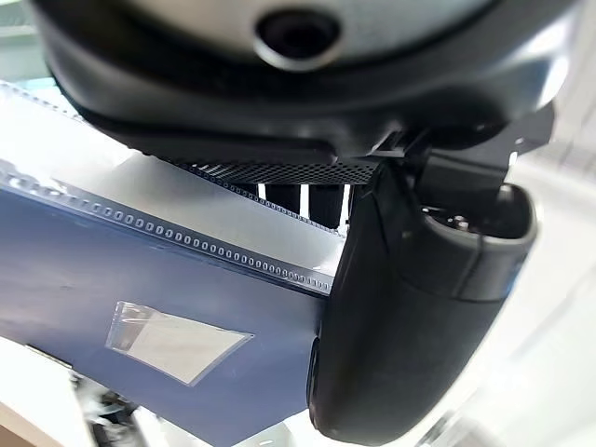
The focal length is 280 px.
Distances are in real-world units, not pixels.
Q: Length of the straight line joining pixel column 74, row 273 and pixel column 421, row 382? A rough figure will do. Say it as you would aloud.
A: One hundred six millimetres.
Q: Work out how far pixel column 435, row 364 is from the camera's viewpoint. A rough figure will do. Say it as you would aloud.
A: Sixty-six millimetres.
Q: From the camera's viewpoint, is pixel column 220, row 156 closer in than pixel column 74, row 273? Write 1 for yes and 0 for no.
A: 1
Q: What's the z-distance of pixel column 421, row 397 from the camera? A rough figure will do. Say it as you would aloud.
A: Seventy-three millimetres.
